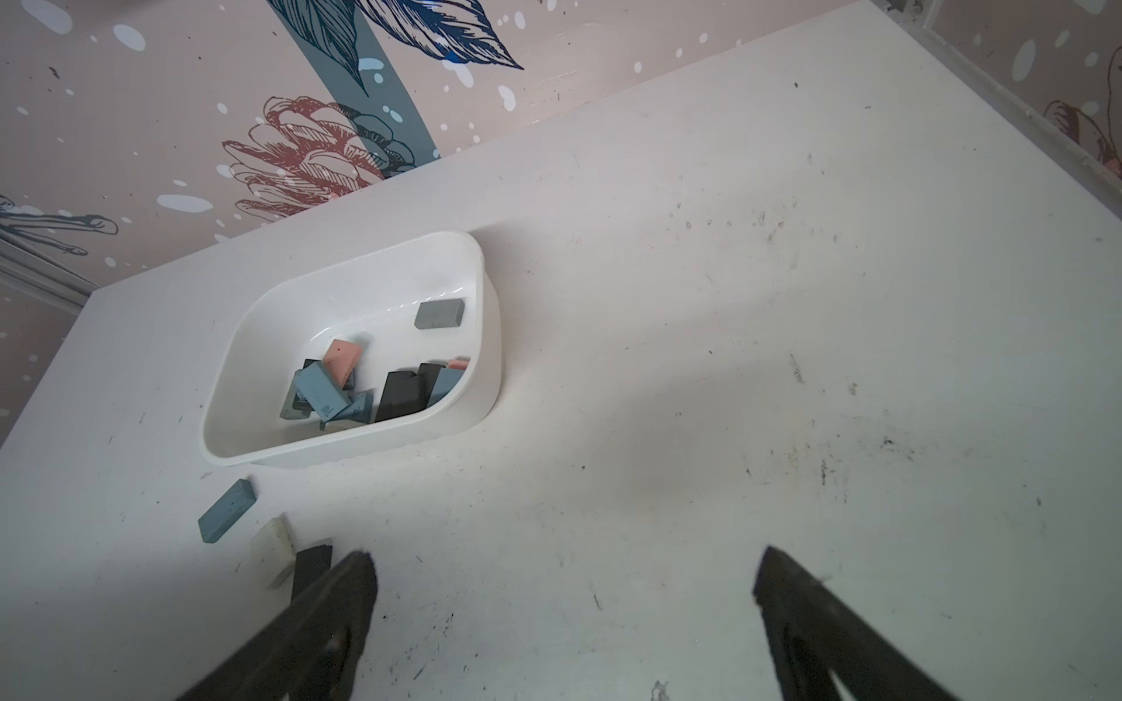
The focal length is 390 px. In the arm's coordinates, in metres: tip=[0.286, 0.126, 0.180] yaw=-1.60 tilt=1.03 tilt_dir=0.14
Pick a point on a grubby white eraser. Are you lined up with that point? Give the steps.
Grubby white eraser: pixel (270, 546)
Where the gripper would land, going straight down: (639, 589)
Error right in the picture: about -0.286 m
Error up in the picture: about 0.028 m
Picture right, in the arm's axes = (cos(yaw), sin(yaw)) = (cos(-1.60), sin(-1.60)) = (-0.029, -1.000)
Picture up, in the arm's axes = (-sin(yaw), cos(yaw)) = (1.000, -0.029)
Move = error right * picture right + error up * picture up = -0.286 * (-0.029, -1.000) + 0.028 * (1.000, -0.029) = (0.036, 0.285) m
Goal = tip + move = (0.286, 0.126) + (0.036, 0.285) = (0.322, 0.411) m
Distance to move = sqrt(0.036^2 + 0.285^2) = 0.287 m
Lined up (within 0.02 m)? 0.287 >= 0.02, so no
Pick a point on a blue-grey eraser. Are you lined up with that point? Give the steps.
Blue-grey eraser: pixel (239, 498)
Where the gripper would land, going straight down: (639, 589)
Error right in the picture: about -0.338 m
Error up in the picture: about 0.064 m
Picture right, in the arm's axes = (cos(yaw), sin(yaw)) = (cos(-1.60), sin(-1.60)) = (-0.029, -1.000)
Picture up, in the arm's axes = (-sin(yaw), cos(yaw)) = (1.000, -0.029)
Move = error right * picture right + error up * picture up = -0.338 * (-0.029, -1.000) + 0.064 * (1.000, -0.029) = (0.074, 0.336) m
Goal = tip + move = (0.286, 0.126) + (0.074, 0.336) = (0.360, 0.462) m
Distance to move = sqrt(0.074^2 + 0.336^2) = 0.344 m
Lined up (within 0.02 m)? 0.344 >= 0.02, so no
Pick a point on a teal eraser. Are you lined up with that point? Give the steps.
Teal eraser: pixel (329, 400)
Where the gripper would land, going straight down: (639, 589)
Error right in the picture: about -0.250 m
Error up in the picture: about 0.132 m
Picture right, in the arm's axes = (cos(yaw), sin(yaw)) = (cos(-1.60), sin(-1.60)) = (-0.029, -1.000)
Picture up, in the arm's axes = (-sin(yaw), cos(yaw)) = (1.000, -0.029)
Move = error right * picture right + error up * picture up = -0.250 * (-0.029, -1.000) + 0.132 * (1.000, -0.029) = (0.139, 0.246) m
Goal = tip + move = (0.286, 0.126) + (0.139, 0.246) = (0.425, 0.372) m
Distance to move = sqrt(0.139^2 + 0.246^2) = 0.283 m
Lined up (within 0.02 m)? 0.283 >= 0.02, so no
